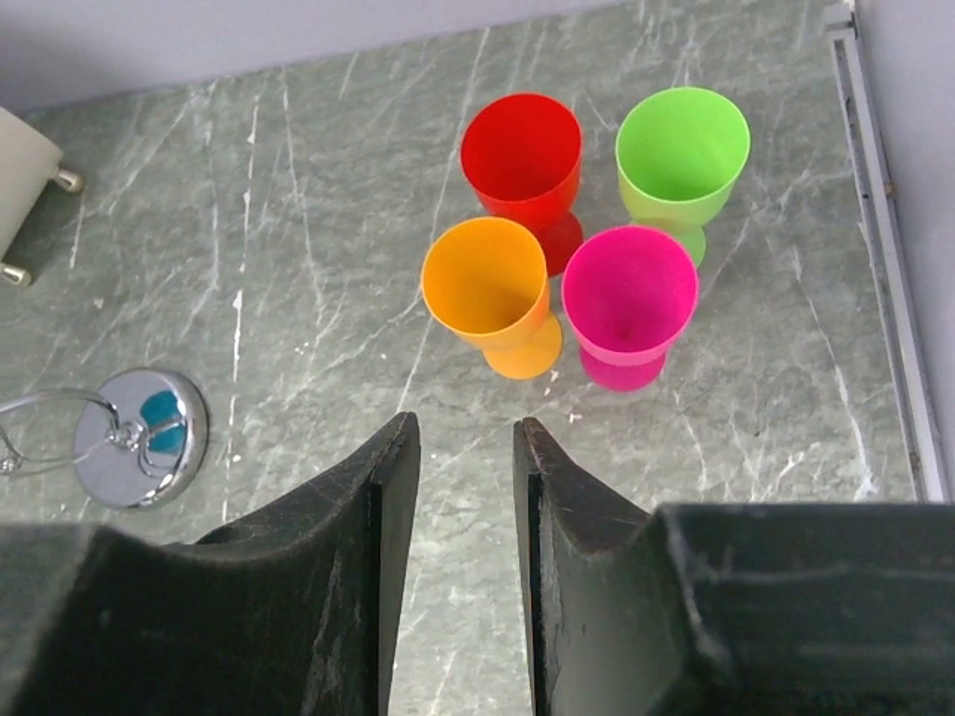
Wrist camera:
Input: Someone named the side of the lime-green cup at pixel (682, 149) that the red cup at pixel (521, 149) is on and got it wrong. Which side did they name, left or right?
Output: right
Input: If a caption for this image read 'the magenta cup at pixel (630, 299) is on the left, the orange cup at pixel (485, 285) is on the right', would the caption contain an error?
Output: yes
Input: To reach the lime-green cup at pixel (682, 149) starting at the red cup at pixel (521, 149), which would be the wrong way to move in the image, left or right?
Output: left
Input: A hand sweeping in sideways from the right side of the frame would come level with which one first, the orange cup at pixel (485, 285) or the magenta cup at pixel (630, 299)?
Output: the magenta cup
